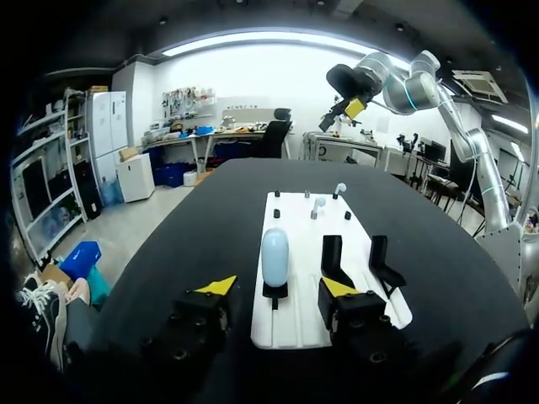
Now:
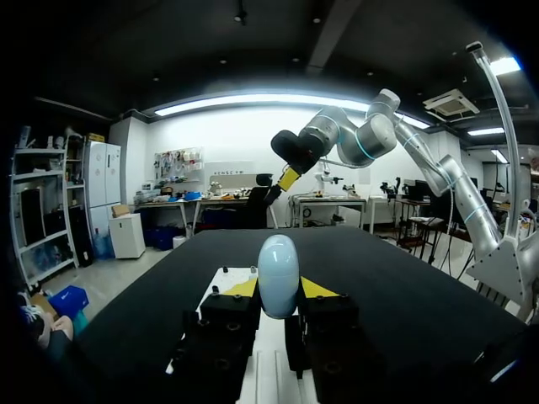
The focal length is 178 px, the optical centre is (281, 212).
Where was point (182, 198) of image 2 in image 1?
[193, 133]
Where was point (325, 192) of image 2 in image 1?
[342, 133]
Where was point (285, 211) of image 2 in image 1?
[299, 147]
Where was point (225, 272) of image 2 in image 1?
[277, 196]
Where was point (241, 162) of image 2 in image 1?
[255, 97]
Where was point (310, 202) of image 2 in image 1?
[327, 140]
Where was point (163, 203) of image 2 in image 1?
[173, 140]
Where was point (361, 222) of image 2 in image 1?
[375, 168]
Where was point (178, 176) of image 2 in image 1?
[188, 112]
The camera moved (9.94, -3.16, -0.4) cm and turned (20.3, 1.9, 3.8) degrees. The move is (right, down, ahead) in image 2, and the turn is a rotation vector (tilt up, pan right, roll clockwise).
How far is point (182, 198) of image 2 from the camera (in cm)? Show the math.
In image 1: (193, 133)
Lens distortion: too large to triangulate
Depth by eye ≈ 267.8 cm
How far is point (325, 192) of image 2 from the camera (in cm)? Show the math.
In image 1: (342, 133)
Lens distortion: too large to triangulate
Depth by eye ≈ 291.9 cm
